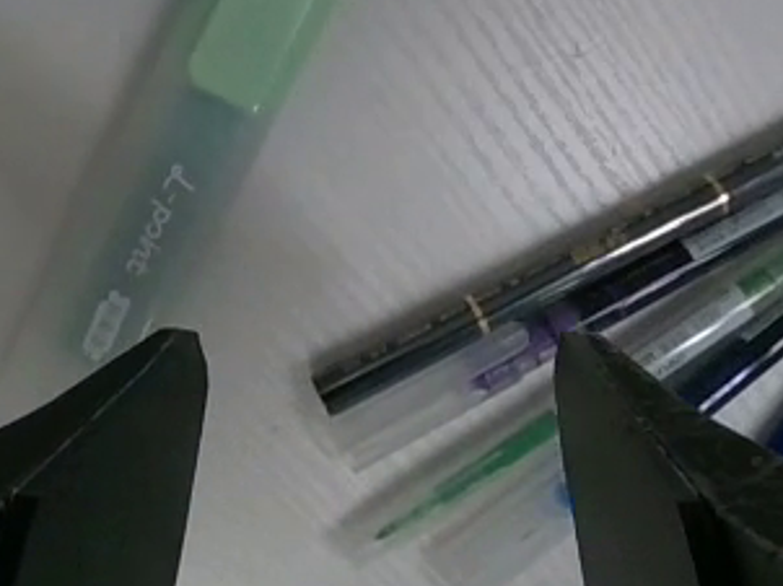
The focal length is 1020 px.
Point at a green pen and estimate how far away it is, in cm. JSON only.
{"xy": [250, 22], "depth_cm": 18.8}
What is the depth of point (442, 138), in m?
0.204
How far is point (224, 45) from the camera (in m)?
0.188
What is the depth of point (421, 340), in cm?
20.5
